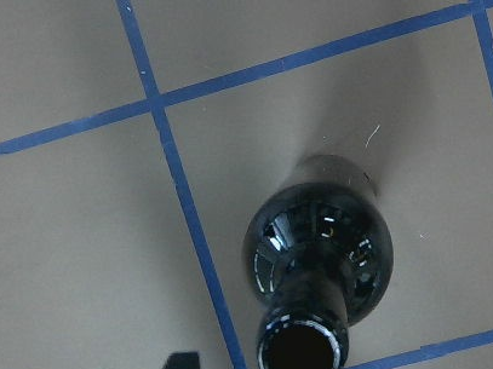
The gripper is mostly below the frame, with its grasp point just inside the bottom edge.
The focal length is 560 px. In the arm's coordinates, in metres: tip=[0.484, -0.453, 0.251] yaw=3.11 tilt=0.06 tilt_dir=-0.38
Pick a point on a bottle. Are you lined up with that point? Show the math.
Bottle: at (316, 248)
Spot straight below the gripper: (366, 272)
Error right in the picture ≈ -0.021 m
Error up in the picture ≈ 0.013 m
Picture right, in the arm's axes = (cos(yaw), sin(yaw)) = (cos(3.11), sin(3.11)) = (-1.000, 0.032)
Picture up, in the arm's axes = (-sin(yaw), cos(yaw)) = (-0.032, -1.000)
Move = error right × picture right + error up × picture up = -0.021 × (-1.000, 0.032) + 0.013 × (-0.032, -1.000) = (0.021, -0.014) m
New position = tip + move = (0.484, -0.453) + (0.021, -0.014) = (0.505, -0.467) m
Distance to move = √(0.021² + (-0.014)²) = 0.025 m
Lined up (within 0.02 m)? 0.025 ≥ 0.02, so no
